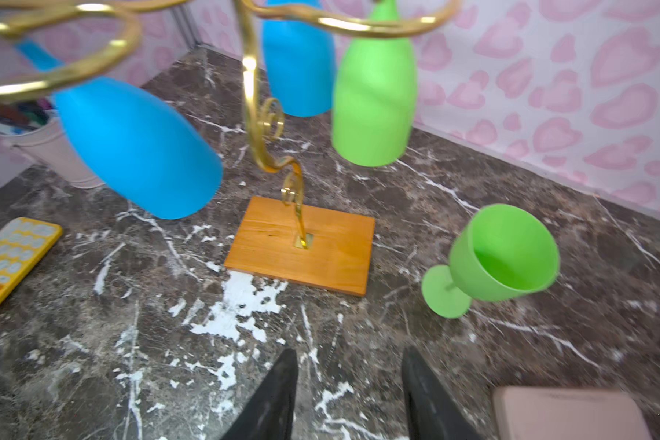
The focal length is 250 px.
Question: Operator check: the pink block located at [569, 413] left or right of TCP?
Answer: right

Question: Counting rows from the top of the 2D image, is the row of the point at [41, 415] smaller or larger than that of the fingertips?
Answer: larger

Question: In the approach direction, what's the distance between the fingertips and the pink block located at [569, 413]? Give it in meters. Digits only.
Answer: 0.097

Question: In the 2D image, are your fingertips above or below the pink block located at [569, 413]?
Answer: above

